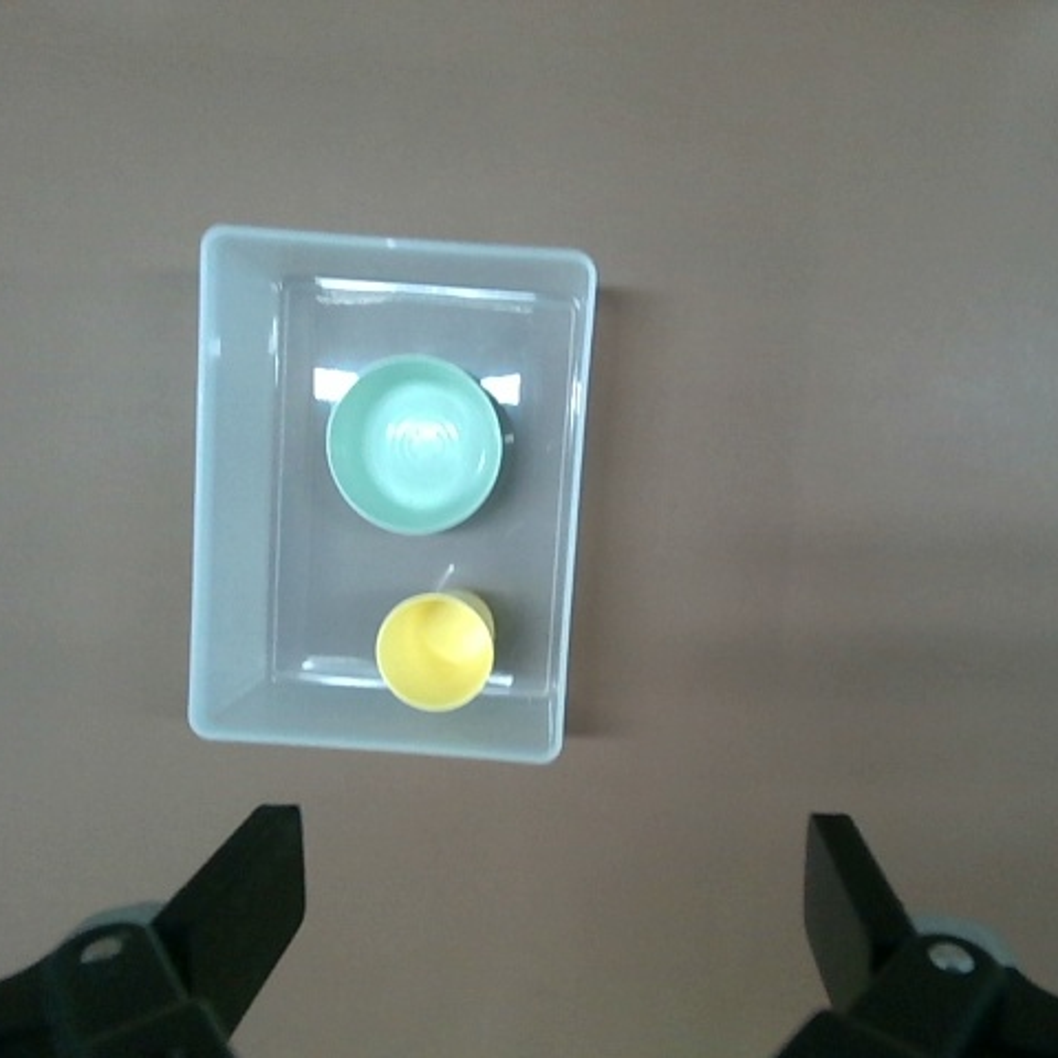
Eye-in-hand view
Depth reading at the mint green bowl seen at [415, 428]?
(A) 403 millimetres
(B) 629 millimetres
(C) 982 millimetres
Answer: (B)
teleop here, will the yellow cup seen at [435, 649] fit between the pads at 100 millimetres open?
(A) No
(B) Yes
Answer: (B)
How far away does the yellow cup seen at [435, 649] sit from the point where this was shot?
(A) 296 millimetres
(B) 599 millimetres
Answer: (B)
